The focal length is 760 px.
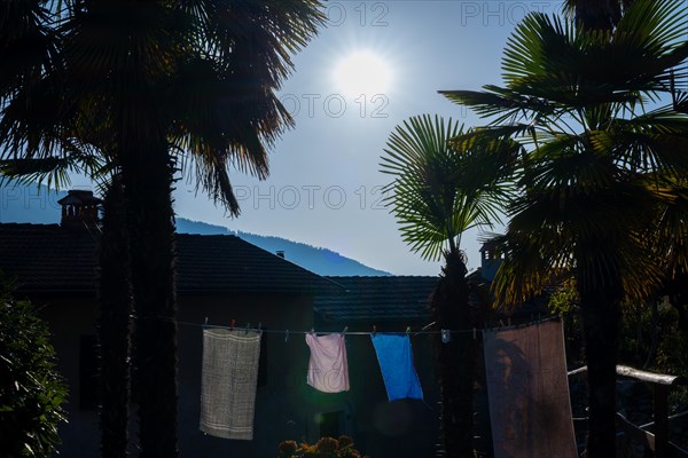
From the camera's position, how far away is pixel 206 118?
891cm

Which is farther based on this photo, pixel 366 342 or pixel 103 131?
pixel 366 342

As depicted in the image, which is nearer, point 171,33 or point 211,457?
point 171,33

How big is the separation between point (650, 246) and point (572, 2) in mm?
3062

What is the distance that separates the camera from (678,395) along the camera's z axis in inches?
611

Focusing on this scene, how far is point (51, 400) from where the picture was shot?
626 cm

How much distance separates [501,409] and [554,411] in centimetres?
67

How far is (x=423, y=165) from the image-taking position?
29.8 ft

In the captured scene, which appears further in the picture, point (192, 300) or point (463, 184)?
point (192, 300)

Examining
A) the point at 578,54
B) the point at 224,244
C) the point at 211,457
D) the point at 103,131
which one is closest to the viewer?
the point at 578,54

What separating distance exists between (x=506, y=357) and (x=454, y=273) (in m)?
1.34

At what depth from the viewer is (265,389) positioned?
1664 cm

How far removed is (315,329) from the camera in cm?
2041

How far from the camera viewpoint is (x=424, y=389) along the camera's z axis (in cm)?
2045

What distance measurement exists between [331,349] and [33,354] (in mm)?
5906

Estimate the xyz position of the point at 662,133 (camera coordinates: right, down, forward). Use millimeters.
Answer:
(3265, -982, 7820)

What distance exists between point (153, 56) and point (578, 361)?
49.2 feet

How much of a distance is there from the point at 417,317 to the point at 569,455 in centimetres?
1191

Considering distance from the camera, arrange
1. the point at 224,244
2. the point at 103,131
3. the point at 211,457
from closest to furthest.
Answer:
the point at 103,131 < the point at 211,457 < the point at 224,244

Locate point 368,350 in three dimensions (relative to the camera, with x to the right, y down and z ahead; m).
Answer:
(0.66, 3.27, 20.44)

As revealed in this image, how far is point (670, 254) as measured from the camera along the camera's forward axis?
8648 millimetres

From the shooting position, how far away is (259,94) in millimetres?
9320

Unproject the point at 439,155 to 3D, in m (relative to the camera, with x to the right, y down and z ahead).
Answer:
(1.13, -0.88, 9.02)
